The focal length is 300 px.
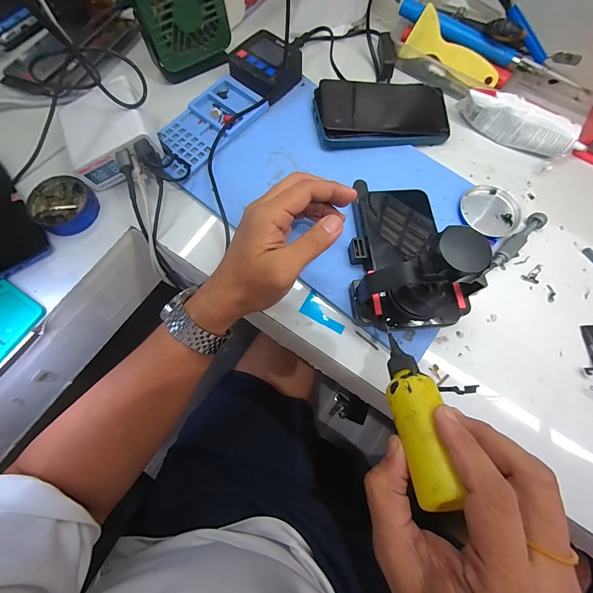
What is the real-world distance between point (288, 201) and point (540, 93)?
0.444 m

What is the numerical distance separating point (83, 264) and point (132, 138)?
13.7 cm

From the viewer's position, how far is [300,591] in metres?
0.301

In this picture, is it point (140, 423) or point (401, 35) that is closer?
point (140, 423)

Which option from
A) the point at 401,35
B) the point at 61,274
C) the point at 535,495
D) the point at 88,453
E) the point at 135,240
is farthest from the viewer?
the point at 401,35

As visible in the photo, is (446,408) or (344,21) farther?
(344,21)

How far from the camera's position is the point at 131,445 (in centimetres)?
27.9

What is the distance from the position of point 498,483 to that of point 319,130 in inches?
14.24

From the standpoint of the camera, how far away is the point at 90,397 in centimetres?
27.5

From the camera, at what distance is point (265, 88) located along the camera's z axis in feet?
1.173

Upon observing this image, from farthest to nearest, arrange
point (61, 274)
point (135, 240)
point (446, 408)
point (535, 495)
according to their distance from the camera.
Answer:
point (135, 240) → point (61, 274) → point (446, 408) → point (535, 495)

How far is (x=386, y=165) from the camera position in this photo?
356 millimetres

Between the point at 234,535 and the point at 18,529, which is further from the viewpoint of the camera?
the point at 234,535

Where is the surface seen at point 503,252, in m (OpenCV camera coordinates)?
(0.220, -0.047, 0.321)

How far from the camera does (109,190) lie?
34.0cm

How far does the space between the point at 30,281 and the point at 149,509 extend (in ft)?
0.945

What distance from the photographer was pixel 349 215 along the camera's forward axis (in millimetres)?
328

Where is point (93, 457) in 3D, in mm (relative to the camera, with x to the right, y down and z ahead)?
(-175, 139, 260)

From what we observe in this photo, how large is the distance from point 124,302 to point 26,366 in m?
0.115

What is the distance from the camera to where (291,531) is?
35.9cm

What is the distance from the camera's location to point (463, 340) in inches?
11.86

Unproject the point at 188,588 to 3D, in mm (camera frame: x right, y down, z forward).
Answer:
(-91, 245, 253)

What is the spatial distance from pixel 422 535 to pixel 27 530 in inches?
10.57
